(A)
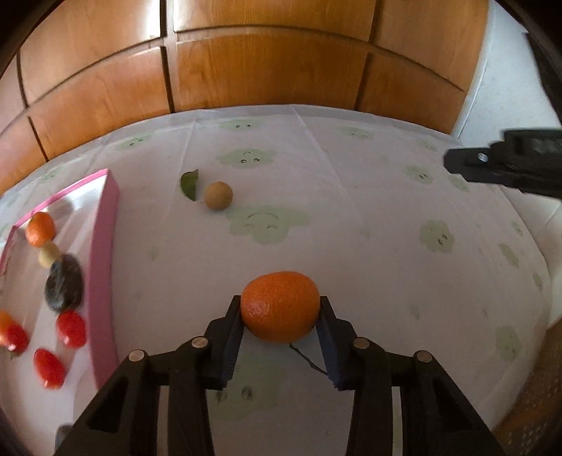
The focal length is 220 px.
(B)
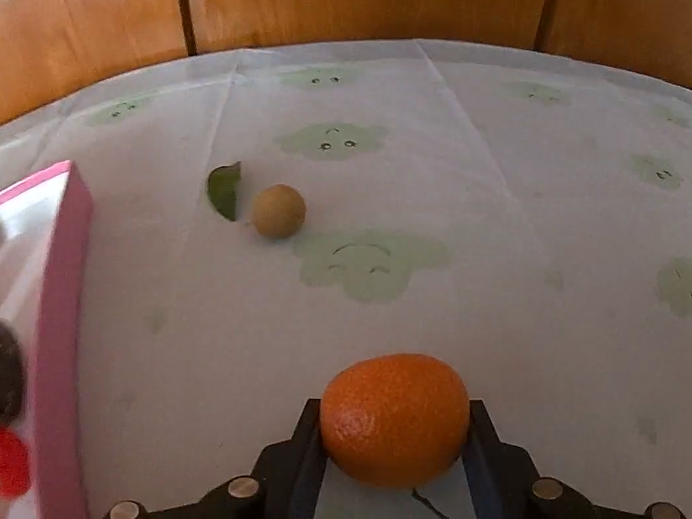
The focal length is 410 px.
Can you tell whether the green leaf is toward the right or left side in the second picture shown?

left

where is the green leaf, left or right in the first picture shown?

left

